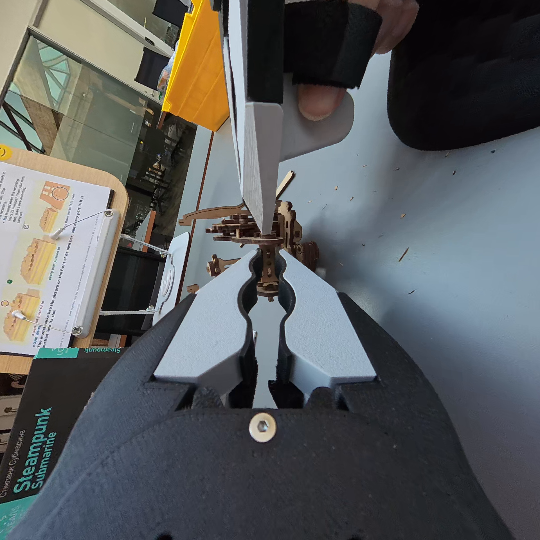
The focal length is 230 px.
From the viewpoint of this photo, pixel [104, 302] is 1137mm away.
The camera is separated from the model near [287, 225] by 143mm.
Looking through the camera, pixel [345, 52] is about 85mm away.
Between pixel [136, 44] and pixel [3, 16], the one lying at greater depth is pixel [136, 44].
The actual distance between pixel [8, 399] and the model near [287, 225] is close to 5036mm.
